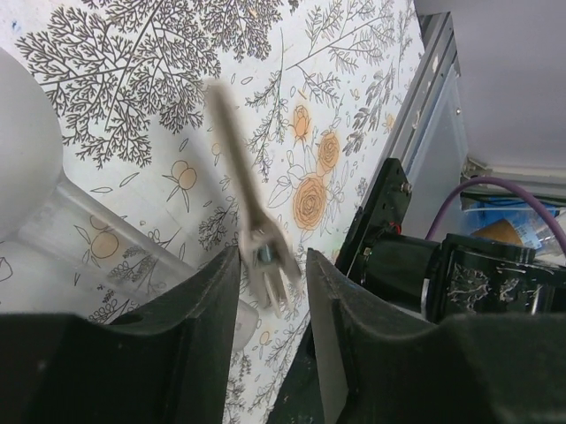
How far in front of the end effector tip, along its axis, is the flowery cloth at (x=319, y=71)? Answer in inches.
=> 5.5in.
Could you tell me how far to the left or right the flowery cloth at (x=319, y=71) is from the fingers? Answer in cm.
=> 2.9cm to the right, more or less.
